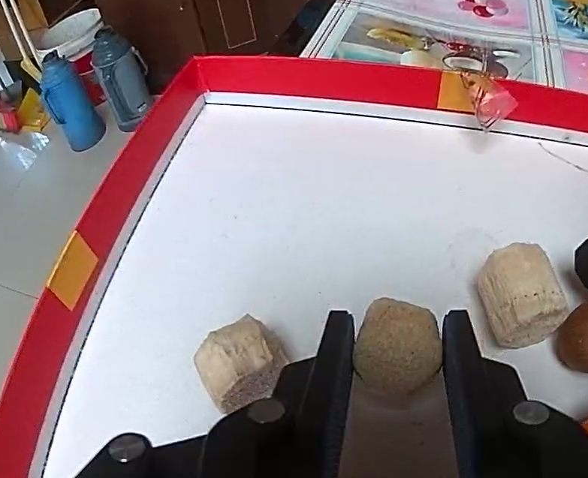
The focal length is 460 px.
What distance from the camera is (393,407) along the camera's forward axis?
0.14m

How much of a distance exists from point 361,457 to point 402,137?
143 mm

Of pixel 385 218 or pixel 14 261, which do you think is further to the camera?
pixel 14 261

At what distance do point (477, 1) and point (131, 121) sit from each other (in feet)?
4.65

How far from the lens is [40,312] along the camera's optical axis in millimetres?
144

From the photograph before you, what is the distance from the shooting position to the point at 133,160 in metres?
0.19

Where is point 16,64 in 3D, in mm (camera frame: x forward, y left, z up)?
(1716, 1303, 733)

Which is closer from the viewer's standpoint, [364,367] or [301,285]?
[364,367]

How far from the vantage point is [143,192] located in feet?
0.65

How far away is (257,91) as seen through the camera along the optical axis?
229mm

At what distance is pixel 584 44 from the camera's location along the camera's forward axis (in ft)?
0.84

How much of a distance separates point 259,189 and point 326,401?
0.12 m

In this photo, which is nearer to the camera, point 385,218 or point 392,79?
point 385,218

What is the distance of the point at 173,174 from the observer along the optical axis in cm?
21.1

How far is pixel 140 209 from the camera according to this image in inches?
7.75

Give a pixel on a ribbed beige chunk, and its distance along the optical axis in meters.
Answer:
[522,296], 0.126 meters

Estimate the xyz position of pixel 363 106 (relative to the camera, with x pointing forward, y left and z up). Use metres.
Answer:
(0.216, -0.032, 0.065)

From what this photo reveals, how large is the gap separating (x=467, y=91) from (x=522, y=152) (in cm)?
4.1

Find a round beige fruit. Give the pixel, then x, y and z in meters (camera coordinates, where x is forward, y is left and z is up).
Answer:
(398, 344), at (0.113, -0.026, -0.027)
